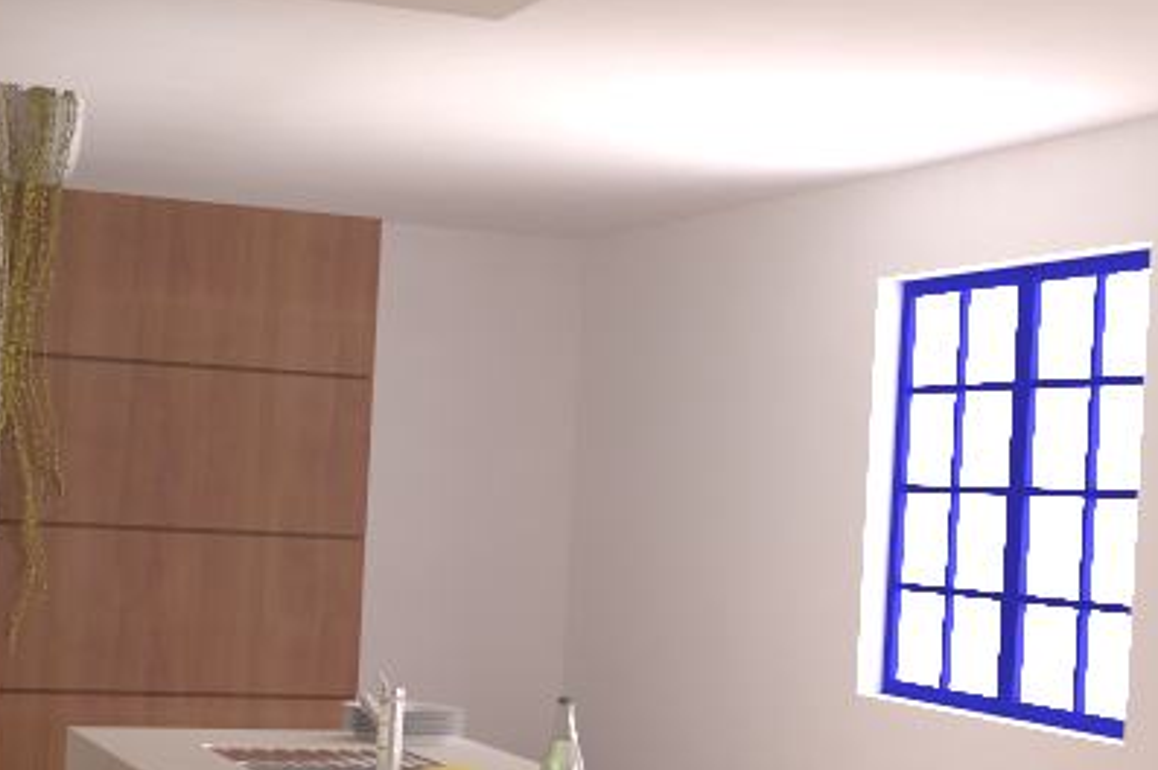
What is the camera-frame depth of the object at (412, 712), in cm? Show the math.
Opposite edges: (345, 714), (464, 714)
Physical span parallel to the image plane ≈ 24.9 cm
Apparent span = 464 − 345 = 119 px
Focal length ≈ 2590 px
Depth = focal length × physical span ÷ apparent span = 2590 × 24.9 ÷ 119 = 541.9 cm
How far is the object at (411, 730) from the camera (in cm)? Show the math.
Opposite edges: (346, 727), (462, 730)
Physical span parallel to the image plane ≈ 24.5 cm
Apparent span = √((462 − 346)² + (730 − 727)²) = 116 px
Depth = focal length × physical span ÷ apparent span = 2590 × 24.5 ÷ 116 = 547.0 cm
